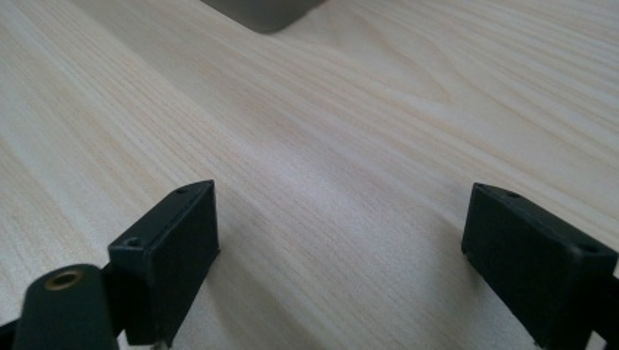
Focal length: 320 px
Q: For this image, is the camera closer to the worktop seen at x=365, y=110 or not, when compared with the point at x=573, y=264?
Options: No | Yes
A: No
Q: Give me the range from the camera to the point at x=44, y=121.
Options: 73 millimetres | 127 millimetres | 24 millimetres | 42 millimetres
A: 127 millimetres
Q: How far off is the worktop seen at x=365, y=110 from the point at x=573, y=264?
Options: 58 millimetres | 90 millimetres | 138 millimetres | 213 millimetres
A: 90 millimetres
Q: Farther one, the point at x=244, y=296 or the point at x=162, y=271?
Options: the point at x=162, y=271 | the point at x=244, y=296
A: the point at x=244, y=296
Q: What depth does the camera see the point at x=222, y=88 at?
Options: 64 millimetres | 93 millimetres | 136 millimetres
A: 136 millimetres
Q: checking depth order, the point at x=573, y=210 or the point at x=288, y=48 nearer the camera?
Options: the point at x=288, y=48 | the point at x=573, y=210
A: the point at x=573, y=210
